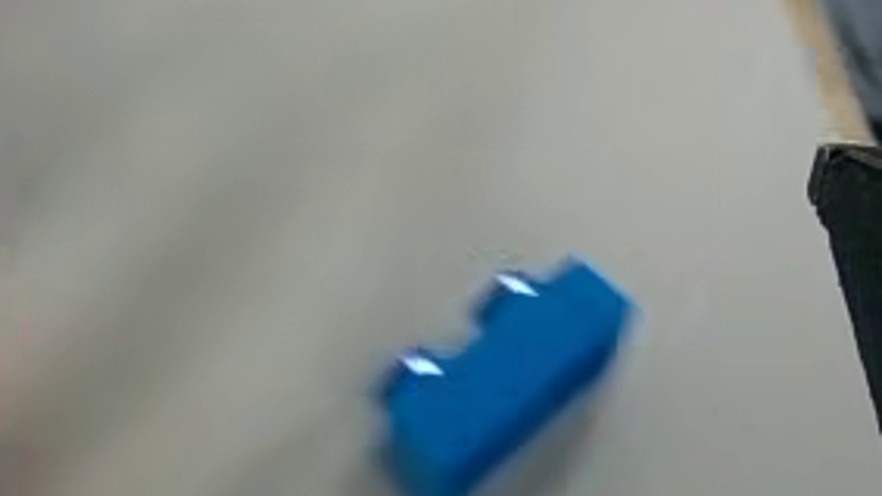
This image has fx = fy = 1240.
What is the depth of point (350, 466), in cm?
15.5
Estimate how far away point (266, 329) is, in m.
0.163
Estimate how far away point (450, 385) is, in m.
0.153
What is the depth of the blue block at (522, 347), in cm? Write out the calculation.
Physical size ≈ 3.7 cm
Endpoints: (386, 473), (601, 274)
Size in pixels = √((601 - 386)² + (473 - 274)²) = 293 px
Depth = focal length · physical size / size in pixels = 1240 · 3.7 / 293 = 15.7 cm
